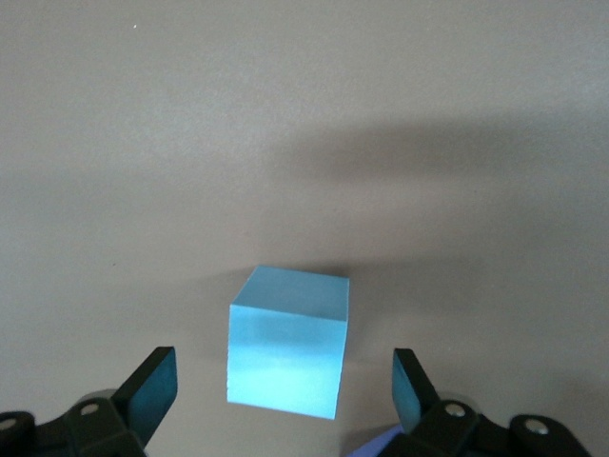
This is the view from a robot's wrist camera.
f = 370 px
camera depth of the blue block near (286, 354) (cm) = 18
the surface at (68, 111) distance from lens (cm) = 23
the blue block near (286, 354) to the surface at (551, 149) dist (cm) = 18
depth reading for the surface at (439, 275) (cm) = 23
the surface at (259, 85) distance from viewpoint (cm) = 22
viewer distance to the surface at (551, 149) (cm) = 21
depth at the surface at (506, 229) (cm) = 22
